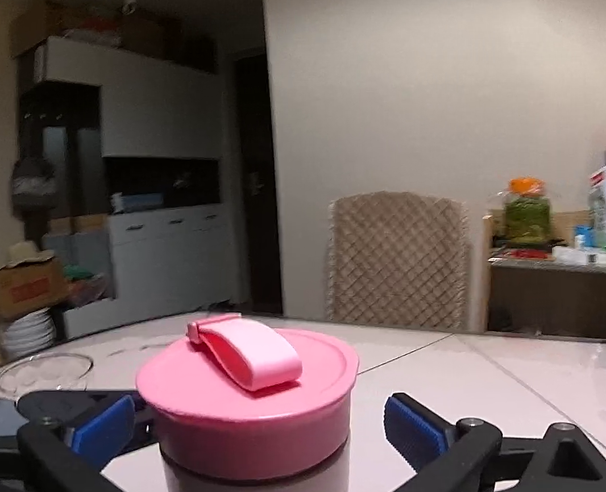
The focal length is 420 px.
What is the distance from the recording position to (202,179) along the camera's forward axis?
3149 mm

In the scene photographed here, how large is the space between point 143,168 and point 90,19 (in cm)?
107.7

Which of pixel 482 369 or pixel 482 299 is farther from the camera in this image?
pixel 482 299

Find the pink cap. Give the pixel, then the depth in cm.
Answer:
(251, 404), 13.0 cm

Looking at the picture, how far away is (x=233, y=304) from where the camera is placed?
322.6 cm

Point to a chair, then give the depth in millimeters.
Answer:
(396, 259), 1221 millimeters

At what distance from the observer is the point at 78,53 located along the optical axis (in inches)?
76.21

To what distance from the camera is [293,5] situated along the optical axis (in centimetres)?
140.8

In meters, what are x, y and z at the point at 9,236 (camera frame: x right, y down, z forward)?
(-1.591, -0.102, 1.917)

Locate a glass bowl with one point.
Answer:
(44, 376)

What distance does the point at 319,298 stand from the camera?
1516 millimetres

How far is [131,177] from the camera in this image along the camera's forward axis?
254.2cm

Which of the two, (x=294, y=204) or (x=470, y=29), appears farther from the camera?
(x=294, y=204)

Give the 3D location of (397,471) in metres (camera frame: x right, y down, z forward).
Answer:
(0.075, 0.167, 0.283)

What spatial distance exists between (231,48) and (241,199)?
122.9cm

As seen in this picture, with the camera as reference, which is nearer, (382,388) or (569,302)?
(382,388)

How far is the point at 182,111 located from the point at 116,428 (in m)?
2.935

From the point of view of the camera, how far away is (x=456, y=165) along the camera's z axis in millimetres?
1259

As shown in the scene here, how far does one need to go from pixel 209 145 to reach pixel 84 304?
5.036ft

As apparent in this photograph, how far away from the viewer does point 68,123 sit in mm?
2222
